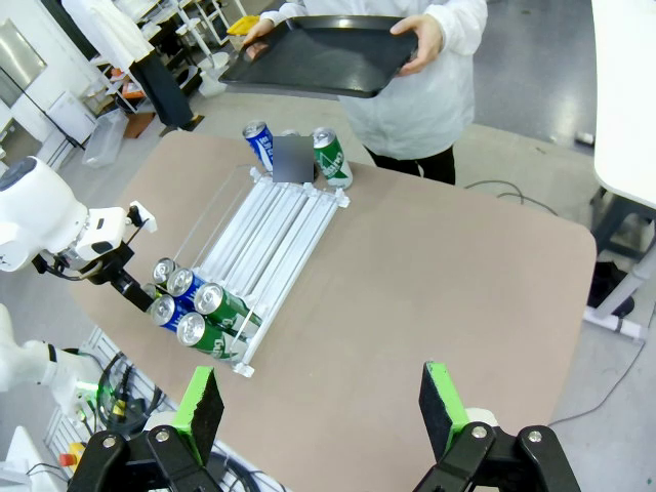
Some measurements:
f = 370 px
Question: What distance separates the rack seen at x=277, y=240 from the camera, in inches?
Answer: 28.3 in

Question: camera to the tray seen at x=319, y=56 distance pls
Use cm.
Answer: 64.2 cm

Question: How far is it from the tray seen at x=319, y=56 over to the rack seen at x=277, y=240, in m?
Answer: 0.366 m

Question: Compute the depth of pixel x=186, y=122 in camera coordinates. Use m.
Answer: 2.537 m

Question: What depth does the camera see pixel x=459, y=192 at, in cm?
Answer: 64.9 cm

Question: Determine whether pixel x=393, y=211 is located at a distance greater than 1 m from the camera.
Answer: no

